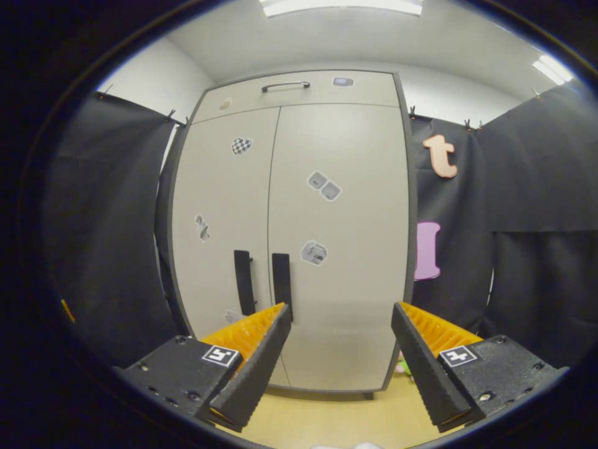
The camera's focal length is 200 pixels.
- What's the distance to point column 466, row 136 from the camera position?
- 76.2 cm
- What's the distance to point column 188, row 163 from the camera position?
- 40.2 cm
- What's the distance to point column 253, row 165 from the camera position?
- 37.1 cm
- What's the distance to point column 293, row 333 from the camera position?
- 35.7 cm
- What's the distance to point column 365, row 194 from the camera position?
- 32.8 cm
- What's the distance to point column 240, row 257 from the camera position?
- 34.0 cm
